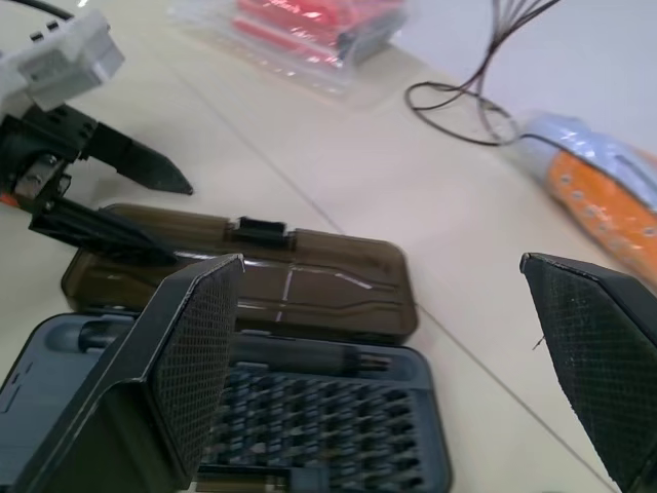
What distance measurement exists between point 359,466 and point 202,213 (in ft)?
0.683

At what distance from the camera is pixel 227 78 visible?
477 millimetres

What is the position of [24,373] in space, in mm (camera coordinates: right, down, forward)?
(-142, 60, 190)

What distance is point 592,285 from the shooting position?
0.074 m

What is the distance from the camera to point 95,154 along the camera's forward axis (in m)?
0.286

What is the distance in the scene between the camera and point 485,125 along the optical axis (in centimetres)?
53.3

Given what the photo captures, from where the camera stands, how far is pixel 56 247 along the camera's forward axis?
0.254 metres

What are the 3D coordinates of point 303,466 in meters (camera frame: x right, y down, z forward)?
(-0.009, 0.100, 0.183)

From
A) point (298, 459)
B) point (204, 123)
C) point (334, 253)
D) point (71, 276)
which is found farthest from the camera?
point (204, 123)

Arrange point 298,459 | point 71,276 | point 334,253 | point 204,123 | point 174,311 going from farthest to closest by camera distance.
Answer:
point 204,123, point 334,253, point 71,276, point 298,459, point 174,311

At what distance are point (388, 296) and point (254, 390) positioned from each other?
11.2 cm

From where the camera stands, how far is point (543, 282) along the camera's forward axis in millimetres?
92

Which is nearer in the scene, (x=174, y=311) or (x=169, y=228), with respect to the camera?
(x=174, y=311)

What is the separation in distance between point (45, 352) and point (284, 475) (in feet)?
0.431

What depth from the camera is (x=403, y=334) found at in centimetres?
25.6

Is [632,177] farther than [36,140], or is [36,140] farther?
[632,177]

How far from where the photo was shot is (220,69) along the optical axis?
19.27 inches

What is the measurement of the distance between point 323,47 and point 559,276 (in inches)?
19.92

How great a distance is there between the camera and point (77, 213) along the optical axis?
9.27 inches

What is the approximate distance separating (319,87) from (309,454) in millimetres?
430

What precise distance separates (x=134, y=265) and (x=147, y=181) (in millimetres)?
90

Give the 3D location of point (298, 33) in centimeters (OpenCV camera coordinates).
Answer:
(-3.2, -26.8, 50.8)
